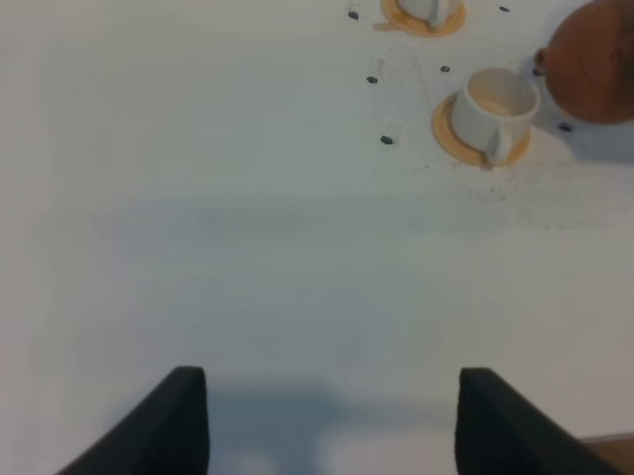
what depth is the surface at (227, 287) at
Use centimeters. 37.1 centimetres
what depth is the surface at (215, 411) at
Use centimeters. 10.7 centimetres
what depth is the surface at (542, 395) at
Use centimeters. 35.0 centimetres
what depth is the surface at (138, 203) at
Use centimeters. 39.9 centimetres
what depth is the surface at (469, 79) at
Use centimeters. 42.9 centimetres
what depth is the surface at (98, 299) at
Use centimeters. 35.9 centimetres
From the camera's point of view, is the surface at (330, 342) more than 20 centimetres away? yes
